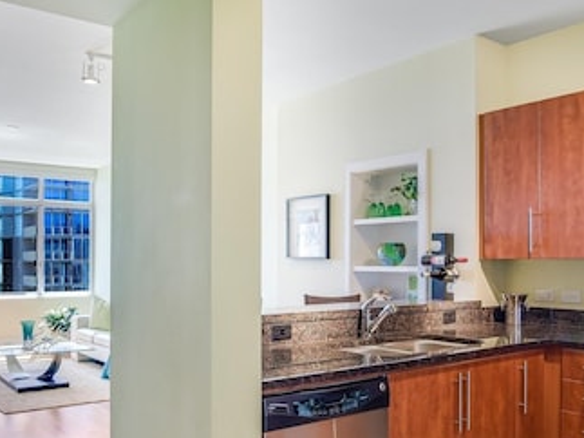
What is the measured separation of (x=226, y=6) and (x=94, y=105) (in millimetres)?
4029

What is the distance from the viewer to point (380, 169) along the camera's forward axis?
180 inches

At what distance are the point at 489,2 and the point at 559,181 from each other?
3.60ft

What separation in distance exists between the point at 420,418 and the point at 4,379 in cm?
520

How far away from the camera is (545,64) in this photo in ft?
12.9

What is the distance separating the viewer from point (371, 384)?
222 cm

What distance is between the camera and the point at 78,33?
3.85 meters

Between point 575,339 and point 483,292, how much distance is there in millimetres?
841

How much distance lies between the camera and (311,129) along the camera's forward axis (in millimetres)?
5293

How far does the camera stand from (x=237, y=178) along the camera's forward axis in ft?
6.34

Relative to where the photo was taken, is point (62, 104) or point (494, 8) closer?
point (494, 8)

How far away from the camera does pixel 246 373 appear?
75.1 inches

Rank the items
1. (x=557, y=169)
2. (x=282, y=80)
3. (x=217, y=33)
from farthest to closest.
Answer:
(x=282, y=80), (x=557, y=169), (x=217, y=33)

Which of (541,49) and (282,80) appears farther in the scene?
(282,80)

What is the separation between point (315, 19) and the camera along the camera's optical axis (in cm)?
376

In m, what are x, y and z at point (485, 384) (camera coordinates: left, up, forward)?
(-0.90, -0.77, 2.75)

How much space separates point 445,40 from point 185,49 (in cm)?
252

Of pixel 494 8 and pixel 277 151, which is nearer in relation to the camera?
pixel 494 8

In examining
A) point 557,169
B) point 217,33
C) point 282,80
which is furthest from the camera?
point 282,80

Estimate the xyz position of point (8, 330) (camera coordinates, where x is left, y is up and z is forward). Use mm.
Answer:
(4083, -1602, 8248)

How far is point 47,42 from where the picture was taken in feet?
13.1

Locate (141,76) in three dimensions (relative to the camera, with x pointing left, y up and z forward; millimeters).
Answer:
(584, 546, 2311)

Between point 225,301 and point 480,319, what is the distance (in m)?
2.31
